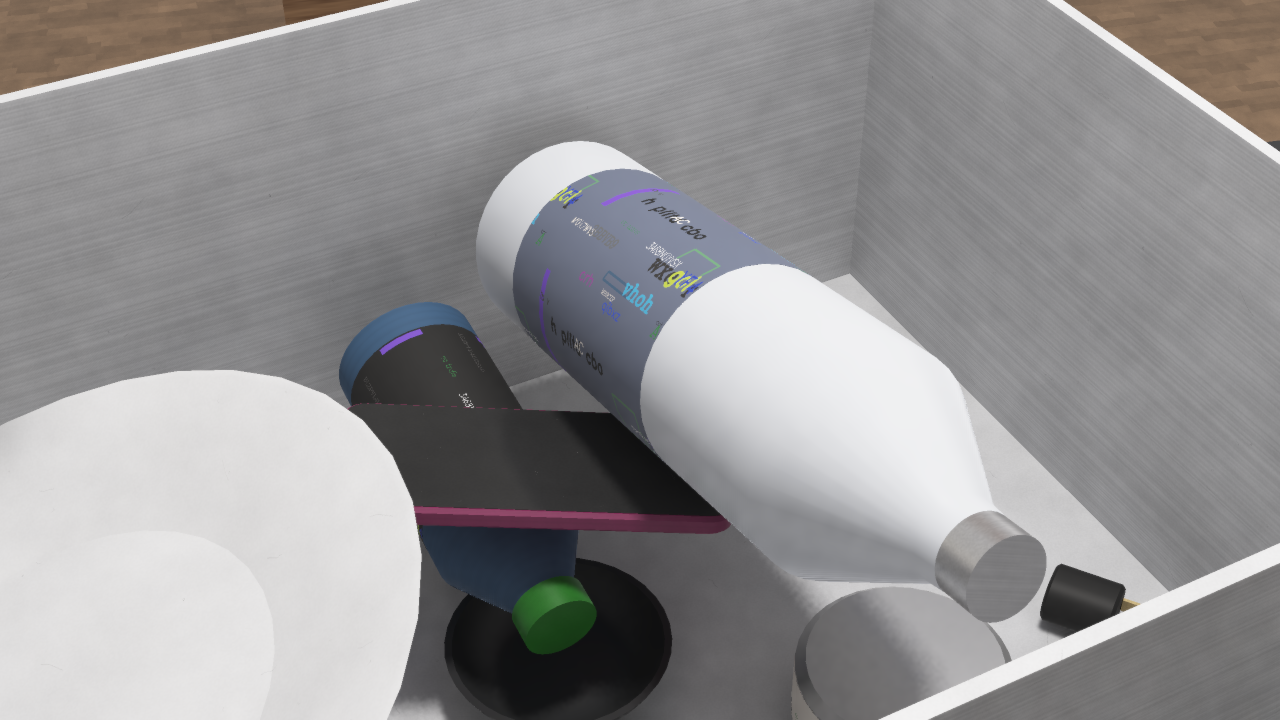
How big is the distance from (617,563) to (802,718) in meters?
0.125

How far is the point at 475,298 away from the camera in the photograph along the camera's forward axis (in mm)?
822

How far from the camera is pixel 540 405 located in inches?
33.66

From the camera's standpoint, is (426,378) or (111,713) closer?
(111,713)

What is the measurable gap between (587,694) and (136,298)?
246mm

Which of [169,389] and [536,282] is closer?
[169,389]

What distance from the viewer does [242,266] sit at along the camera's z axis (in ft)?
2.463

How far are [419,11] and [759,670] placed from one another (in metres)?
0.301

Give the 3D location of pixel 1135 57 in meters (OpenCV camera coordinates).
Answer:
(0.189, -0.115, 0.680)

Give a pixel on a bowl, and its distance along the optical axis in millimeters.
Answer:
(570, 674), 723 millimeters

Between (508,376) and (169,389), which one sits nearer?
(169,389)

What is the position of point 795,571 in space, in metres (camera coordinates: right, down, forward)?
(0.052, 0.071, 0.598)

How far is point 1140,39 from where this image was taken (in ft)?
9.126

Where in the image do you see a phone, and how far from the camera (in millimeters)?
(534, 471), 680 millimeters

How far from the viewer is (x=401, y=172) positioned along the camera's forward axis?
0.761m

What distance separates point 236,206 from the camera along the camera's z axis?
2.401 feet

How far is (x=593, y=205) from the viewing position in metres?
0.709

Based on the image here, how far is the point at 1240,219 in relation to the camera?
65.1 centimetres

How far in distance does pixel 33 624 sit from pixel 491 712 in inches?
7.60
